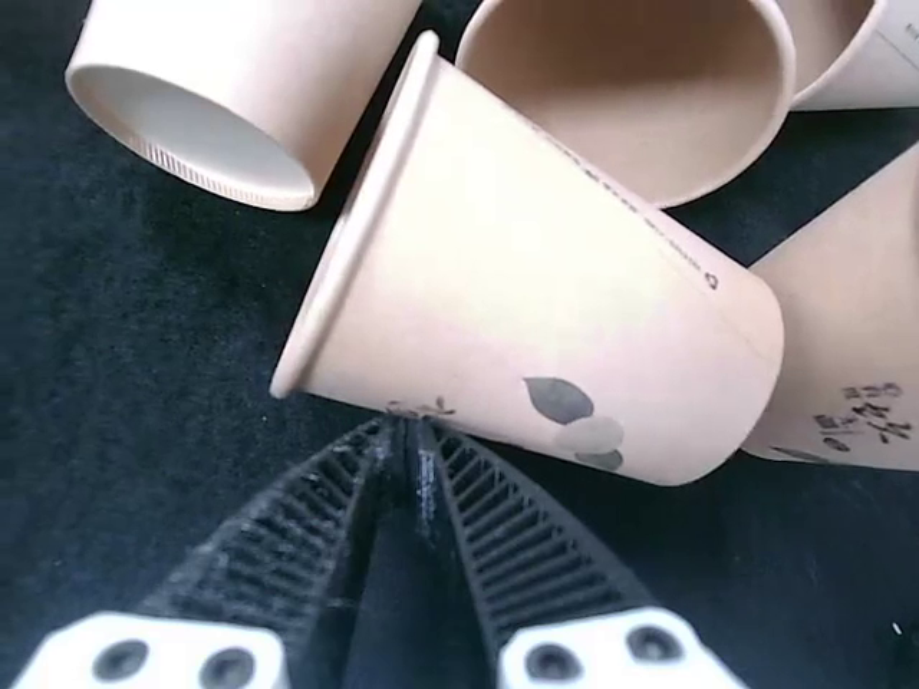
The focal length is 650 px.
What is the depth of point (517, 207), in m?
0.109
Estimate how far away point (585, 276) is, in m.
0.113
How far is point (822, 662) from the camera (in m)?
0.162
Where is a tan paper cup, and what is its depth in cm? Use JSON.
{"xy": [240, 96], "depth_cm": 11.8}
